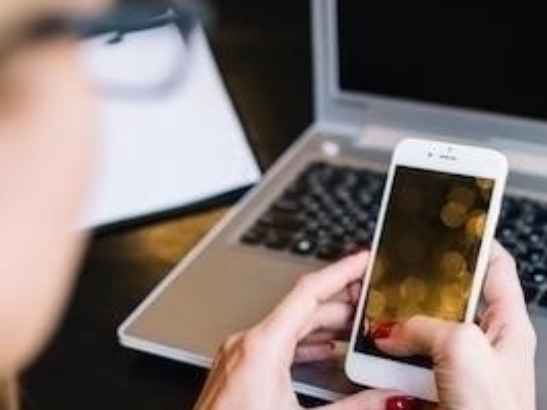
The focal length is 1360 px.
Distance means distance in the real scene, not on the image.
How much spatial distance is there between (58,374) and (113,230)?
0.17m

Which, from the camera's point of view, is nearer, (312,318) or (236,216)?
(312,318)

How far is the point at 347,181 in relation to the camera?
102 centimetres

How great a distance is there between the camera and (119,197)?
1041 millimetres

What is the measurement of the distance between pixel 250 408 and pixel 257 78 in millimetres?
494

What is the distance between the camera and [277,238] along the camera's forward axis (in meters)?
0.97

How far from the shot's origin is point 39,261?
54 centimetres

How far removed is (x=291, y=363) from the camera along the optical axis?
82 cm

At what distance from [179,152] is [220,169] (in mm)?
35

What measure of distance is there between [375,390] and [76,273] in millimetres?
289

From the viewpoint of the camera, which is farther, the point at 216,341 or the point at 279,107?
the point at 279,107

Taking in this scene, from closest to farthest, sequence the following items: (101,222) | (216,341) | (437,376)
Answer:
(437,376) → (216,341) → (101,222)

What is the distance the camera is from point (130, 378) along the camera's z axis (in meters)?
0.88

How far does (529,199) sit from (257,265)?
0.20 m

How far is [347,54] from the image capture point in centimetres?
105

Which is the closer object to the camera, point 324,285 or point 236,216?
point 324,285

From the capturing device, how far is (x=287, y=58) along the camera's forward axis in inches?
49.0

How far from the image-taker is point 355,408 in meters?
0.78

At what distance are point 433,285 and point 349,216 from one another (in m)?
0.19

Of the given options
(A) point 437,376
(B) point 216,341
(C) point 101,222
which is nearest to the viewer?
(A) point 437,376

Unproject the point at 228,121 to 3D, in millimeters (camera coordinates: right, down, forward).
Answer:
(-36, -67, 1106)

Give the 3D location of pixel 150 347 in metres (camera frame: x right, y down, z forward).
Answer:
(-0.08, 0.09, 0.89)

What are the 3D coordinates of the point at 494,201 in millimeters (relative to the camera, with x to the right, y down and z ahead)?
(132, -2, 801)
